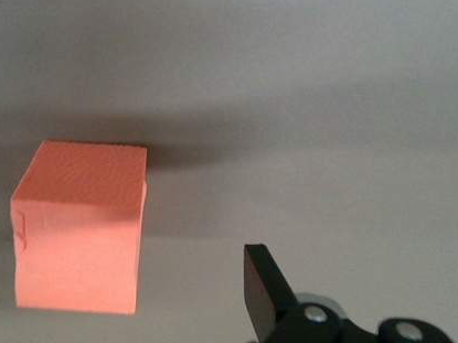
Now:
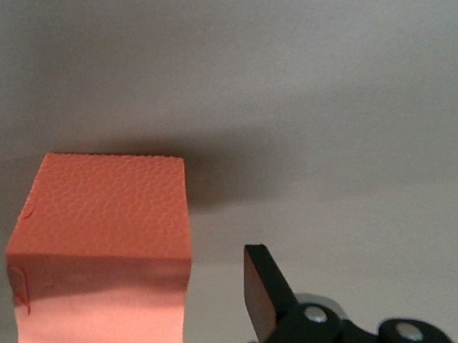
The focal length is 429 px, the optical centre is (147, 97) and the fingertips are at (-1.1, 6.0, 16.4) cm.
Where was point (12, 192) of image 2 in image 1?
[15, 167]
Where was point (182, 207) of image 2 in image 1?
[140, 180]
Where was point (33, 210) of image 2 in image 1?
[31, 175]
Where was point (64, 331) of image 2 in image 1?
[49, 265]
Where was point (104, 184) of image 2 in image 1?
[84, 162]
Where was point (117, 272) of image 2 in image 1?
[89, 217]
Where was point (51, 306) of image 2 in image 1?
[41, 242]
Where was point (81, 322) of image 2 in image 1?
[61, 258]
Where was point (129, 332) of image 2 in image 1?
[98, 270]
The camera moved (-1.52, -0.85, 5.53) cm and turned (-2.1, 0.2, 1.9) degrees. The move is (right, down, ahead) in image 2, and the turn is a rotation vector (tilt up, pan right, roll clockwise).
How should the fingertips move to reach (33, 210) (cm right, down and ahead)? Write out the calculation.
In image 1: (31, 175)
Lens distortion: small
With the camera's turn undone = (31, 175) rotated by (2.1, -0.2, -1.9) degrees = (32, 163)
Disparity in y = 163 − 210 = -47 px
Pixels from centre = 163 − 97 = 66 px
Depth = (focal length × move down − pixels from centre × move ahead) / disparity = (429 × (-0.85) − 66 × 5.53) / (-47) = (-364.65 − 364.98) / (-47) = -729.63 / (-47) = 15.5 cm
Right of the camera = (x − centre x) × depth / focal length = (33 − 147) × 15.5 / 429 = -4.1 cm
Down from the camera = (y − centre y) × depth / focal length = (210 − 97) × 15.5 / 429 = 4.1 cm
Offset = (right, down, depth) − fingertips = (-4.1, 4.1, 15.5) − (-1.1, 6.0, 16.4) = (-3.0, -1.9, -0.9) cm
Between the fingers? no
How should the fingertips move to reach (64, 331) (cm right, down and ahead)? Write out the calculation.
In image 1: (49, 265)
Lens distortion: small
With the camera's turn undone = (49, 265) rotated by (2.1, -0.2, -1.9) degrees = (54, 250)
Disparity in y = 250 − 331 = -81 px
Pixels from centre = 250 − 97 = 153 px
Depth = (focal length × move down − pixels from centre × move ahead) / disparity = (429 × (-0.85) − 153 × 5.53) / (-81) = (-364.65 − 846.09) / (-81) = -1210.74 / (-81) = 14.9 cm
Right of the camera = (x − centre x) × depth / focal length = (64 − 147) × 14.9 / 429 = -2.9 cm
Down from the camera = (y − centre y) × depth / focal length = (331 − 97) × 14.9 / 429 = 8.1 cm
Offset = (right, down, depth) − fingertips = (-2.9, 8.1, 14.9) − (-1.1, 6.0, 16.4) = (-1.8, 2.1, -1.5) cm
Between the fingers? no
